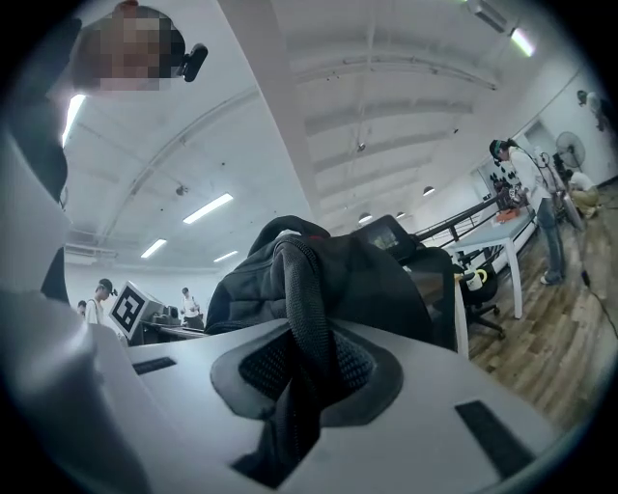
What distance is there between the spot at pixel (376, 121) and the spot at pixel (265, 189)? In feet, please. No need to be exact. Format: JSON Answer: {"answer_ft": 11}
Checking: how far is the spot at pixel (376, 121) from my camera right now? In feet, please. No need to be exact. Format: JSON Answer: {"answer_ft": 8}
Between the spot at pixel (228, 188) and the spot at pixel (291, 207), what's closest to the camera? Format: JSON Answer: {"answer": "spot at pixel (228, 188)"}
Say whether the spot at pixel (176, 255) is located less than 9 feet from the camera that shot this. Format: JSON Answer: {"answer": false}
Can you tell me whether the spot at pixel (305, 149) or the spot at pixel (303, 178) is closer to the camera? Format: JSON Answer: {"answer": "spot at pixel (305, 149)"}
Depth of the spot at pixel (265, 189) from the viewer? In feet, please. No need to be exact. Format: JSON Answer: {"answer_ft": 13}
